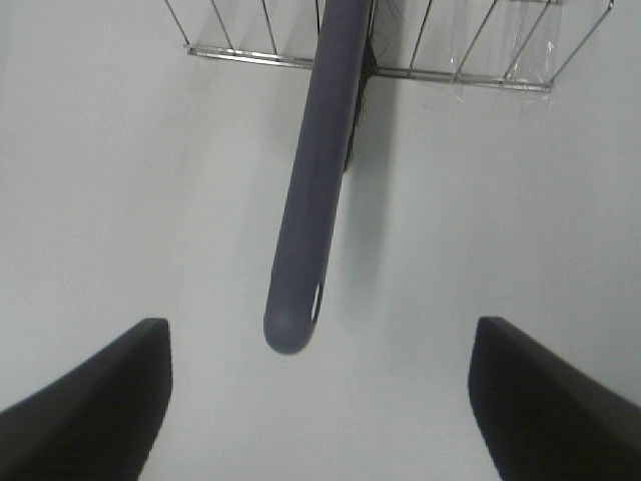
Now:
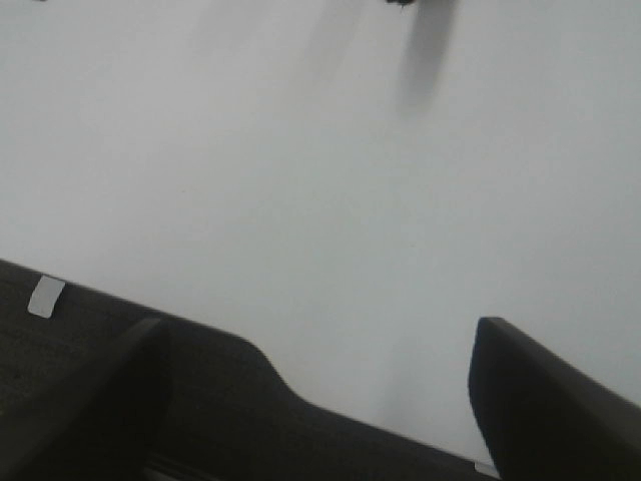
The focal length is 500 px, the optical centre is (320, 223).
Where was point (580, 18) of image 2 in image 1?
[520, 194]
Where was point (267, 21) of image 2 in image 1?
[197, 227]
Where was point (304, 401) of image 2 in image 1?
out of view
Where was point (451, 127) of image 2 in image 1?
[397, 345]
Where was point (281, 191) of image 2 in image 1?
[240, 439]
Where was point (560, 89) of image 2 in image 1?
[501, 289]
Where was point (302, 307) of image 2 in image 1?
out of view
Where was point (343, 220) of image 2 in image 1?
[303, 465]
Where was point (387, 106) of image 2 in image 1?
[333, 325]
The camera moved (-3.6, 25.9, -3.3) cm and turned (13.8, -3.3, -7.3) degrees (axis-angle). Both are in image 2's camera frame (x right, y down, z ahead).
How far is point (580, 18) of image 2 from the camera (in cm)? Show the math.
In image 1: (520, 194)
Lens distortion: small
Corrected for the turn = (520, 194) rotated by (-13.8, 3.3, 7.3) degrees = (553, 345)
Disparity in y = 345 - 18 = 327 px
Pixels from centre = 345 - 223 = 122 px
Depth = (focal length · move down - pixels from centre · move ahead) / disparity = (500 · 25.9 - 122 · (-3.3)) / 327 = (12950 - (-402.6)) / 327 = 13352.6 / 327 = 40.8 cm
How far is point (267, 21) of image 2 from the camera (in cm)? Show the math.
In image 1: (197, 227)
Lens distortion: small
Corrected for the turn = (197, 227) rotated by (-13.8, 3.3, 7.3) degrees = (217, 335)
Disparity in y = 335 - 21 = 314 px
Pixels from centre = 335 - 223 = 112 px
Depth = (focal length · move down - pixels from centre · move ahead) / disparity = (500 · 25.9 - 112 · (-3.3)) / 314 = (12950 - (-369.6)) / 314 = 13319.6 / 314 = 42.4 cm
